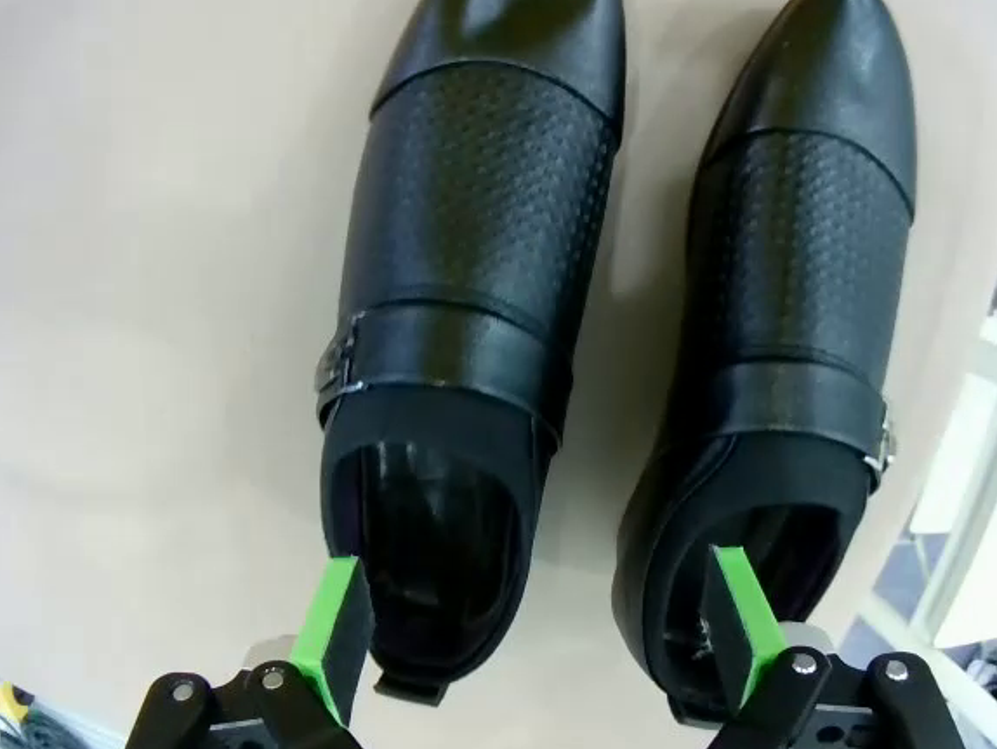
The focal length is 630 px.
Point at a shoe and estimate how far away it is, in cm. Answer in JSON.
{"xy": [499, 106], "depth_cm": 17.2}
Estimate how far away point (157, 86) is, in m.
0.208
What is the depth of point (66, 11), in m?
0.189
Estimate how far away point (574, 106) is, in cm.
17.7
